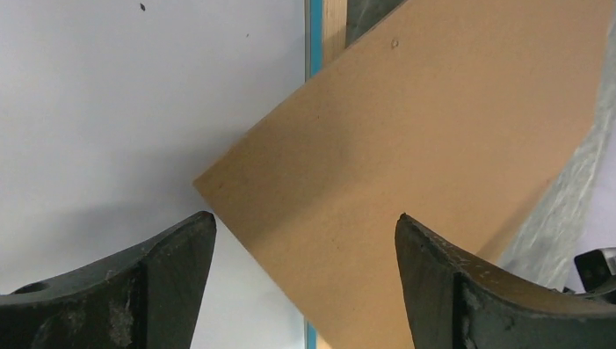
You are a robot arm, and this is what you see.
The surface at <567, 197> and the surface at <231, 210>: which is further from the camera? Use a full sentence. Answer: Of the pair the surface at <567, 197> and the surface at <231, 210>, the one farther out is the surface at <567, 197>.
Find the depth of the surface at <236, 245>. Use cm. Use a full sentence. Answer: From where the picture was taken, the surface at <236, 245> is about 19.4 cm away.
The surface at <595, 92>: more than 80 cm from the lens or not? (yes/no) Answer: No.
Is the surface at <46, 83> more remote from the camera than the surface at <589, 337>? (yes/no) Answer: Yes.
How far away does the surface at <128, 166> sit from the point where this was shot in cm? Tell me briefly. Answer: The surface at <128, 166> is at a depth of 15.3 cm.
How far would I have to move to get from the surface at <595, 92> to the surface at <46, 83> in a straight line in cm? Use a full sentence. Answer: The surface at <46, 83> lies at a distance from the surface at <595, 92> of about 52.3 cm.
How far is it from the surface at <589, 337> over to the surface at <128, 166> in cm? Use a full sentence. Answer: The real-world distance between the surface at <589, 337> and the surface at <128, 166> is approximately 15.3 cm.
